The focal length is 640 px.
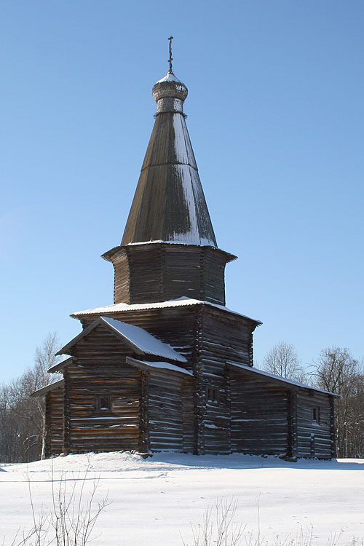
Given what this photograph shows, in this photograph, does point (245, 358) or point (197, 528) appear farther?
point (245, 358)

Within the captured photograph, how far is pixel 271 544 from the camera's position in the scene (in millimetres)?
6664

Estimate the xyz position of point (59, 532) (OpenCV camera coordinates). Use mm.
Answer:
(-1401, 2964, 7316)

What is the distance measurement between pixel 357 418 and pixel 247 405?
87.6ft

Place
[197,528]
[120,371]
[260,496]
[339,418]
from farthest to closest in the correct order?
1. [339,418]
2. [120,371]
3. [260,496]
4. [197,528]

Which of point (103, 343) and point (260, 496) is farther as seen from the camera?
point (103, 343)

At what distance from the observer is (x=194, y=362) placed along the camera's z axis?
24.6m

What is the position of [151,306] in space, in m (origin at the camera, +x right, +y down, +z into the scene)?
(-1.23, 1.34, 25.44)

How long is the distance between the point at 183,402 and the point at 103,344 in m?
4.16

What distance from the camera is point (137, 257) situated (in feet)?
88.1

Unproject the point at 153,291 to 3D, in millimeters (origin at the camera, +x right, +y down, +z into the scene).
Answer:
(-1182, 763, 26344)

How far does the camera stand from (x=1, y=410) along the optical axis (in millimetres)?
61781

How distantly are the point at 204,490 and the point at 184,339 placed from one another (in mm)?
13405

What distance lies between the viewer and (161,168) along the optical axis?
28562mm

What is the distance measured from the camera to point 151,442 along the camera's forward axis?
71.1 ft

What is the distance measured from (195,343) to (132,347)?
3.75 m

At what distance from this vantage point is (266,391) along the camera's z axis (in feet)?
83.4

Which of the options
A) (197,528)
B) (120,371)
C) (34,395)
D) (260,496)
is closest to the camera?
(197,528)

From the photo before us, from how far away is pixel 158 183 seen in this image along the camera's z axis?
92.4 feet

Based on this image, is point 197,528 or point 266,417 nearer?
point 197,528

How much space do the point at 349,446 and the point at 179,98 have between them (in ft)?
114

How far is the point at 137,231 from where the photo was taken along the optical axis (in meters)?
27.3

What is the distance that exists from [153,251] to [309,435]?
32.7ft
